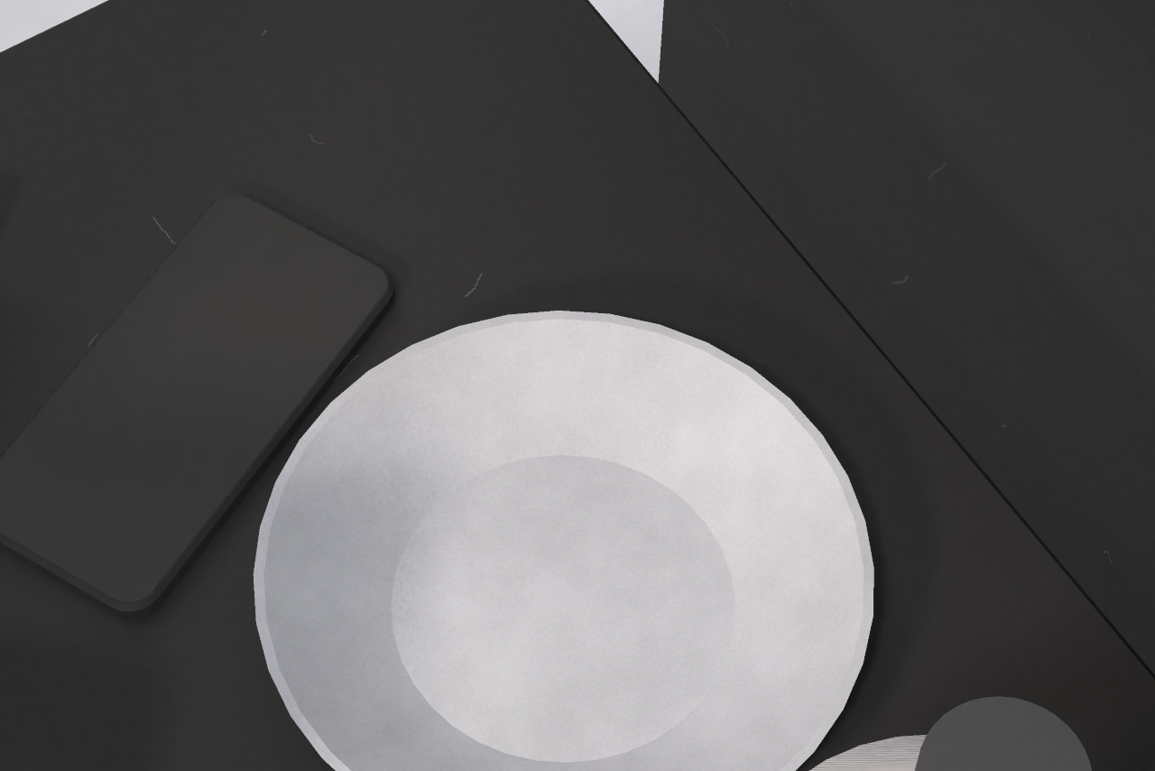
The depth of pixel (1039, 266) is 40.8 inches.
Between the plate at (563, 559) and pixel (685, 292), the distance is 4.1 inches.
From the viewpoint of this photo, pixel (847, 579) is 33.5 inches away.
The estimated distance from pixel (69, 148) to pixel (92, 42) is 1.7 inches.
